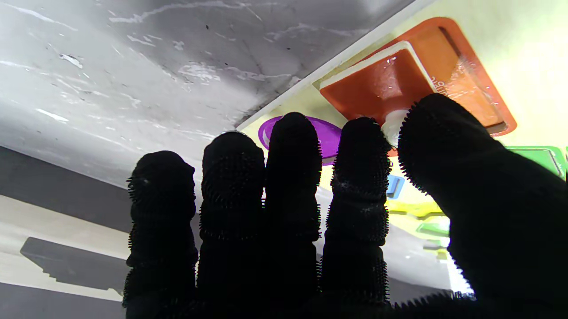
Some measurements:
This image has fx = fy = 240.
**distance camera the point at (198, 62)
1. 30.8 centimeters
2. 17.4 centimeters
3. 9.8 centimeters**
3.

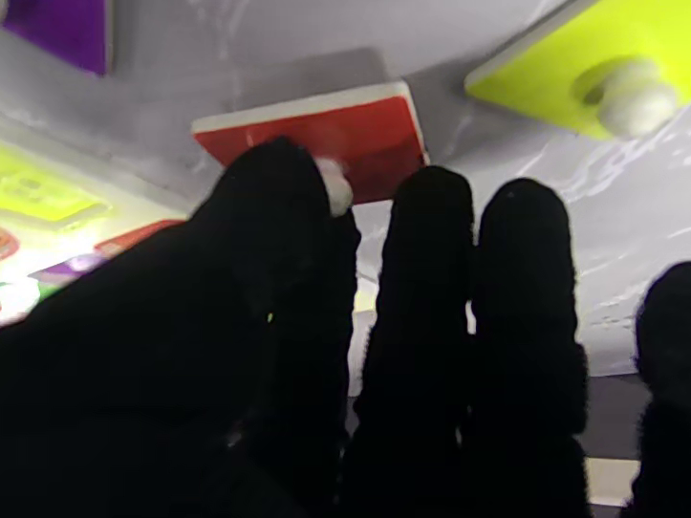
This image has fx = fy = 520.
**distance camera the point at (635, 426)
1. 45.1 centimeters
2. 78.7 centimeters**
1.

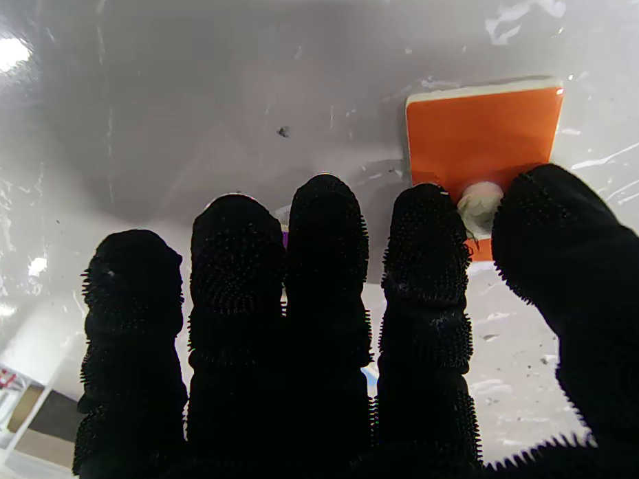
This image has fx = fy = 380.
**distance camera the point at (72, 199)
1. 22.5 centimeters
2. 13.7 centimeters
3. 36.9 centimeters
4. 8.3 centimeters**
2.

